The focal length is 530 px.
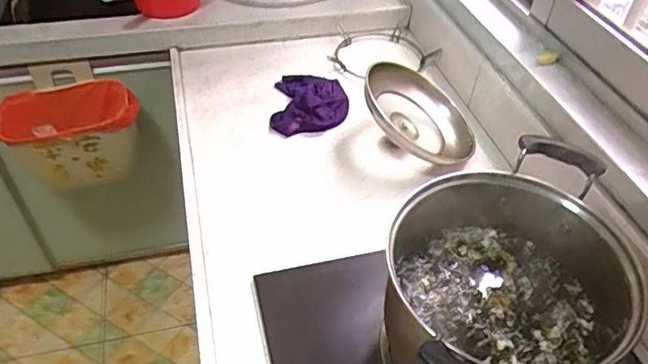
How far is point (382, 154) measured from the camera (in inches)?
37.97

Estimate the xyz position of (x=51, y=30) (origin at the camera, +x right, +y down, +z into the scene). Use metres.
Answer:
(-0.546, -0.304, 1.056)

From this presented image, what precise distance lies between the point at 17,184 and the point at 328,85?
89.4 centimetres

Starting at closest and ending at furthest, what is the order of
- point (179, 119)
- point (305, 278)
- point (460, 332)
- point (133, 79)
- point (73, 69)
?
1. point (460, 332)
2. point (305, 278)
3. point (179, 119)
4. point (73, 69)
5. point (133, 79)

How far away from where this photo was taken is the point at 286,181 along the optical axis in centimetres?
93.9

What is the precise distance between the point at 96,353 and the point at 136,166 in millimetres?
563

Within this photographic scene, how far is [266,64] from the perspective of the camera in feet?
3.774

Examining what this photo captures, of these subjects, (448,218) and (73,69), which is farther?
(73,69)

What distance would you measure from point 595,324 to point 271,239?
1.629 ft

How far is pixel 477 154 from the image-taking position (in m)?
0.926

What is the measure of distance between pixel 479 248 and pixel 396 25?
71.9 centimetres

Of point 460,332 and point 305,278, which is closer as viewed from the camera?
point 460,332

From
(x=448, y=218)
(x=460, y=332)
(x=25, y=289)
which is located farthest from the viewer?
(x=25, y=289)

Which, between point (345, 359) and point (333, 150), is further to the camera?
point (333, 150)

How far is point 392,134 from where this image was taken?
833 mm

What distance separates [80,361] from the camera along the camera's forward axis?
4.765 ft

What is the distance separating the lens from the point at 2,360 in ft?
4.732

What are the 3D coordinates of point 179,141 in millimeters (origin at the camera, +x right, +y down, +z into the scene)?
(-257, -72, 938)

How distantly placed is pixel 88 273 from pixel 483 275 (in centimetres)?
139.0

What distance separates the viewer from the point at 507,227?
0.683 metres

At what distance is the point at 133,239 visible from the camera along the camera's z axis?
5.228 feet

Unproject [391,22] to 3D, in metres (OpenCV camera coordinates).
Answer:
(0.154, -0.361, 1.193)

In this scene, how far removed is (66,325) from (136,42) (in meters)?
0.894
